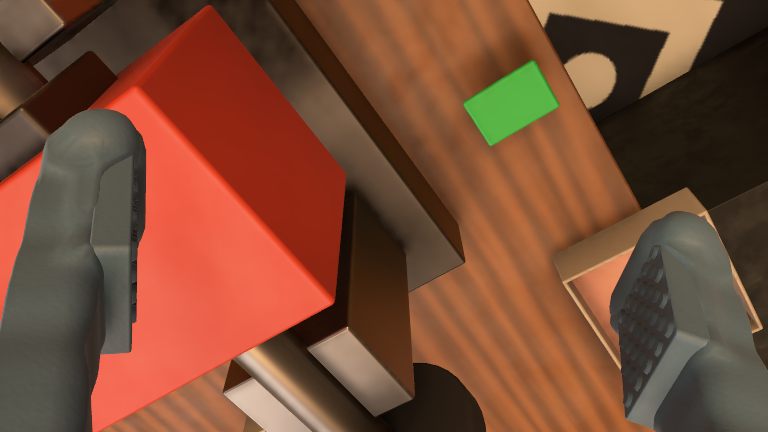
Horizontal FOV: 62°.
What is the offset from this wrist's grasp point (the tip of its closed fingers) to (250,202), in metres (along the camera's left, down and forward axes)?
(0.047, -0.005, 0.078)

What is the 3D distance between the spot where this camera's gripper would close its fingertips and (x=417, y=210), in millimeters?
286

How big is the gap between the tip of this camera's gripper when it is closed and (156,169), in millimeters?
101

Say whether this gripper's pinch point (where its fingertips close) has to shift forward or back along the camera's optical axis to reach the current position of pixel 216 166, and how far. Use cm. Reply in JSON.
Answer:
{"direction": "forward", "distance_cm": 7.0}

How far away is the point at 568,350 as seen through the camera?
0.555m

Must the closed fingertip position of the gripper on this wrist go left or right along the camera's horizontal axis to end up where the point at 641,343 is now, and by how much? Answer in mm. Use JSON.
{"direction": "right", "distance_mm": 45}

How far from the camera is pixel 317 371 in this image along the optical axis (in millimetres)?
311

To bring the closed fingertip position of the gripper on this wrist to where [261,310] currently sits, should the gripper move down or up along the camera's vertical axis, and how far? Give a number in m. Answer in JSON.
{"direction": "down", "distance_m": 0.034}

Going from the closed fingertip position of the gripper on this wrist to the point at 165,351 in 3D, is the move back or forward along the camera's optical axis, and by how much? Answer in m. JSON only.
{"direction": "forward", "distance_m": 0.107}

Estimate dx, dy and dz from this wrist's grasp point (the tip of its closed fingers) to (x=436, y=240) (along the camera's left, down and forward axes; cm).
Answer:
(-3.3, 1.6, 29.8)

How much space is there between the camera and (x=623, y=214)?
48.3 cm

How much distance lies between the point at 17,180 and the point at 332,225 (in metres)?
0.114

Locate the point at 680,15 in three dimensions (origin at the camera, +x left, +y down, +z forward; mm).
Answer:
(-510, -345, 1104)

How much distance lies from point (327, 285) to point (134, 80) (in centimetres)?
9.4

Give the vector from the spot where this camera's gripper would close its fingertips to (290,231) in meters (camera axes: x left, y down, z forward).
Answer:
(0.036, 0.005, 0.093)

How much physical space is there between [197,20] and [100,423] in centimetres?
16.8

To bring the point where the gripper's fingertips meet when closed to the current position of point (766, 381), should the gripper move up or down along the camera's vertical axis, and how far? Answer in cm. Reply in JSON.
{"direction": "down", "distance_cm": 2.5}

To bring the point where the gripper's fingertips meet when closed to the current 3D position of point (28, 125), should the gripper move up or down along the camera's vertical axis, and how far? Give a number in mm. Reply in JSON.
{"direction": "up", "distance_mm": 30}

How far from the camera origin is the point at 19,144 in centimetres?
20.9

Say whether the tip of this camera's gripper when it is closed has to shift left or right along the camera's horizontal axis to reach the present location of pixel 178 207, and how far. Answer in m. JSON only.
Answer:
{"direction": "left", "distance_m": 0.070}
